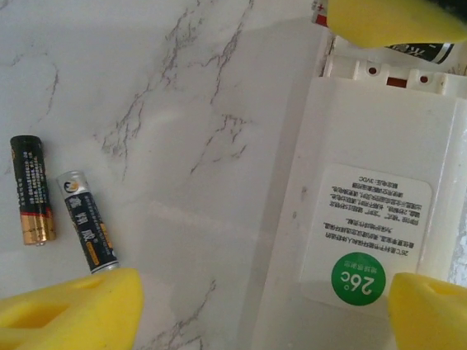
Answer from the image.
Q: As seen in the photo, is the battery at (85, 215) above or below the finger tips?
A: above
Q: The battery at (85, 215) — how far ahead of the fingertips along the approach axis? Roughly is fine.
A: 0.03 metres
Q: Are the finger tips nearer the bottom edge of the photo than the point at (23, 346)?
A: no
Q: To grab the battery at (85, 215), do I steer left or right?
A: left
